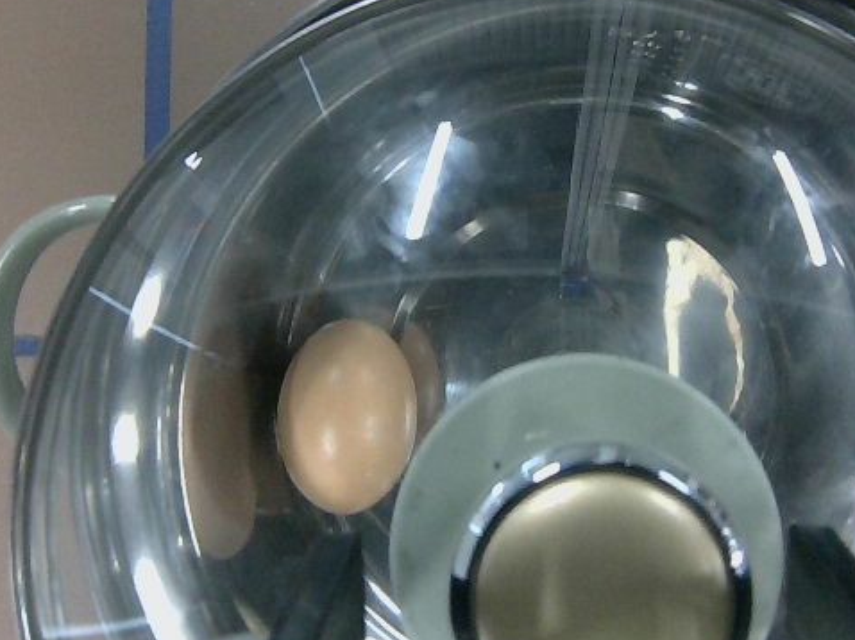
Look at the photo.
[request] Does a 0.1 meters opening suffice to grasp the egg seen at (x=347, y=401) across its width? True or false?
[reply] true
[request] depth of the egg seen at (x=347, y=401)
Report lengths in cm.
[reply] 24.5 centimeters
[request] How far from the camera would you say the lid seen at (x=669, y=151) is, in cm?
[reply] 25.8 centimeters
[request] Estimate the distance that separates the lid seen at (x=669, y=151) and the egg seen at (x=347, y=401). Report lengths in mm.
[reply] 124 millimeters
